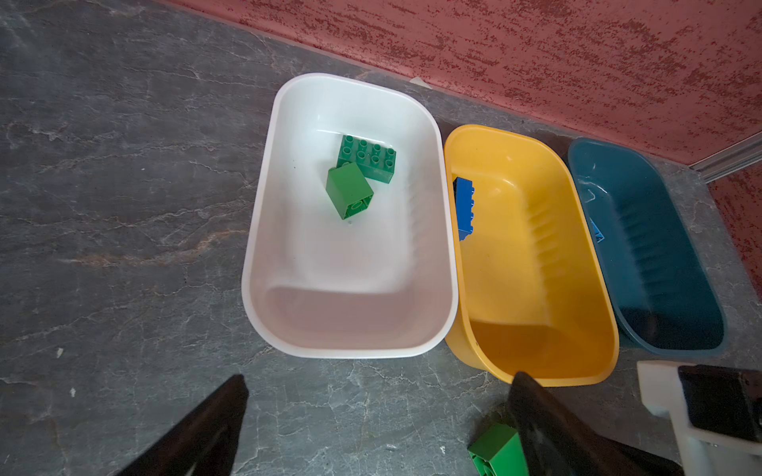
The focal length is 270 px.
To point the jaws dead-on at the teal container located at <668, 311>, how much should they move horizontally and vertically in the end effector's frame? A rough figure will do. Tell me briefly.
You'd move 36 cm right and 14 cm down.
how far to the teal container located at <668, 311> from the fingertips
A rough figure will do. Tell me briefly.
That's about 44 cm.
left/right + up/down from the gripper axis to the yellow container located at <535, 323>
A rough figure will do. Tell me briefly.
Shift 18 cm right and 13 cm down.
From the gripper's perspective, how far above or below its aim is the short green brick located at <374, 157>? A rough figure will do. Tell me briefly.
About 3 cm up.
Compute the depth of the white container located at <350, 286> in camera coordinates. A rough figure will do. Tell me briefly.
The white container located at <350, 286> sits about 26 cm away.
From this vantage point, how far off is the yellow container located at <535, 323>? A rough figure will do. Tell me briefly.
30 cm, roughly.
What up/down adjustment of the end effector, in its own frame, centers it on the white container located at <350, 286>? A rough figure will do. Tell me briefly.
You'd move 7 cm down.
